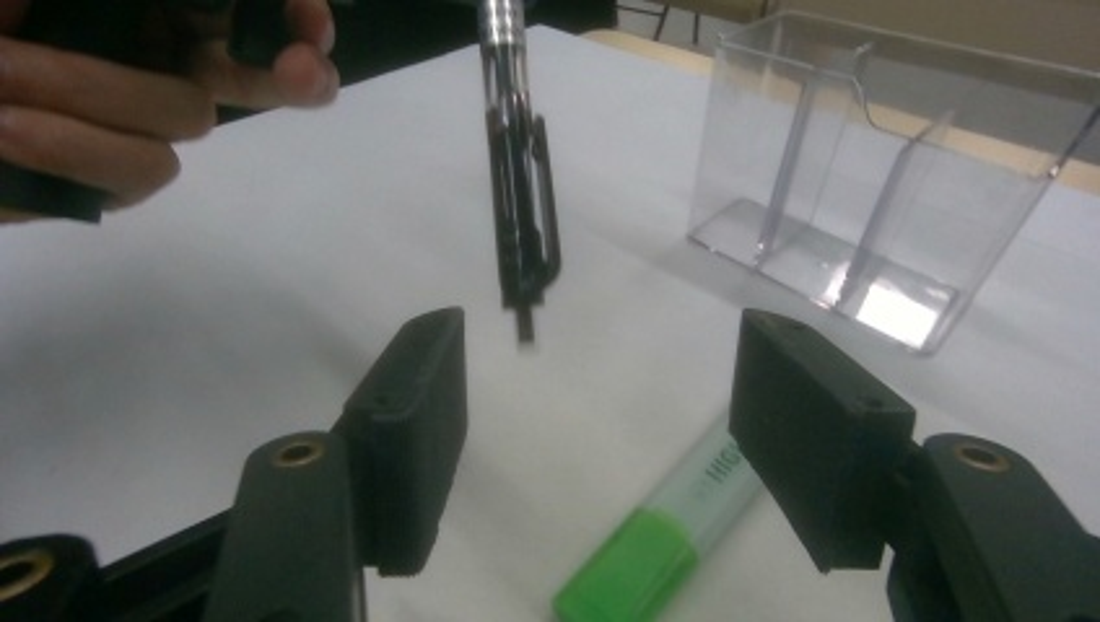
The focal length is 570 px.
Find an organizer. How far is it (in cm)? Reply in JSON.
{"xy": [891, 141], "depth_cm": 20.3}
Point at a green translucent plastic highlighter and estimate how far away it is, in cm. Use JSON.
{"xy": [629, 579], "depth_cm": 16.0}
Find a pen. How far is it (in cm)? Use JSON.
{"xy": [520, 133], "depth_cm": 14.4}
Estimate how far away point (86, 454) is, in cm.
20.8
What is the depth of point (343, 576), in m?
0.049
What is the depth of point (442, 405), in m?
0.081
